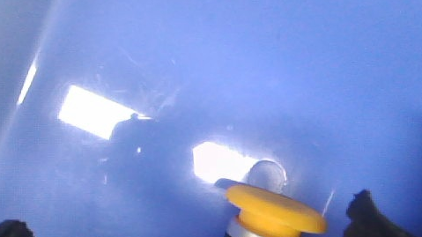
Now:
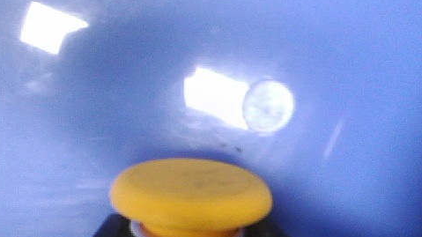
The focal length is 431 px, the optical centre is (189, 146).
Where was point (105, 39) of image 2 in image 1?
[157, 132]
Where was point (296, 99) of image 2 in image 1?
[286, 175]
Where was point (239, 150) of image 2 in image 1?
hidden
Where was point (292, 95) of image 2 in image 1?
[283, 172]
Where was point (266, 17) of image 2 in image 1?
[264, 120]
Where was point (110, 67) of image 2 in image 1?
[159, 150]
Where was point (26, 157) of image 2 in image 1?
[99, 210]
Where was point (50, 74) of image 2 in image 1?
[120, 154]
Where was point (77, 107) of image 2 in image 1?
[136, 177]
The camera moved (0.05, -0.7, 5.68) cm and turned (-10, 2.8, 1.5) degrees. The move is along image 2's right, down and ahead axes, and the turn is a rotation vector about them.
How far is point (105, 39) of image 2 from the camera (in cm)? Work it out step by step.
In image 1: (157, 132)
Lens distortion: small
Corrected for the turn = (157, 132) rotated by (10, -2.8, -1.5) degrees = (133, 56)
Parallax in x = 133 - 105 = 28 px
Pixels from centre = 133 - 189 = -56 px
Depth = (focal length * move right - pixels from centre * move ahead) / parallax = (431 * 0.05 - (-56) * 5.68) / 28 = (21.55 - (-318.08)) / 28 = 339.63 / 28 = 12.1 cm
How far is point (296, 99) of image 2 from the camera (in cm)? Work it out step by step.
In image 1: (286, 175)
Lens distortion: small
Corrected for the turn = (286, 175) rotated by (10, -2.8, -1.5) degrees = (264, 97)
Parallax in x = 264 - 296 = -32 px
Pixels from centre = 264 - 189 = 75 px
Depth = (focal length * move right - pixels from centre * move ahead) / parallax = (431 * 0.05 - 75 * 5.68) / (-32) = (21.55 - 426) / (-32) = -404.45 / (-32) = 12.6 cm
